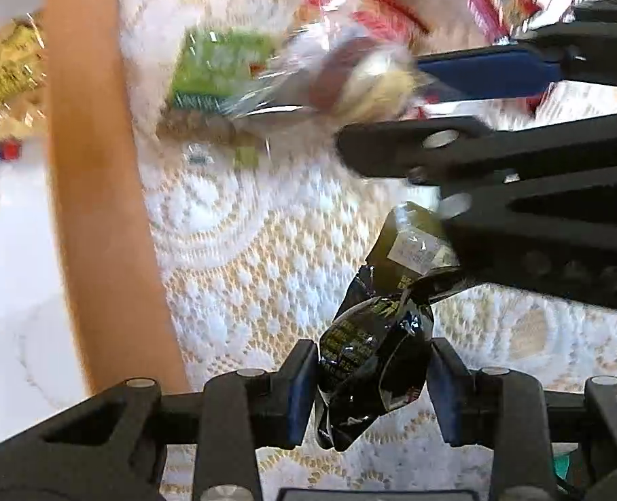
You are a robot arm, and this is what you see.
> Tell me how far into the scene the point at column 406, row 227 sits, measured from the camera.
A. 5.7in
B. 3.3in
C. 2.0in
A
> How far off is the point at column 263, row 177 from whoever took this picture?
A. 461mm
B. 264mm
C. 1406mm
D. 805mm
B
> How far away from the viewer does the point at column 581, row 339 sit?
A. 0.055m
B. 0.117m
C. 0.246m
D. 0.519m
C
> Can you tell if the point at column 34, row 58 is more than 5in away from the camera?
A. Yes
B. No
A
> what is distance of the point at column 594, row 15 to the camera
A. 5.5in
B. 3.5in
A
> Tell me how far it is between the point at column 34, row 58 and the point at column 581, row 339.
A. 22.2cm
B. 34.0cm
B
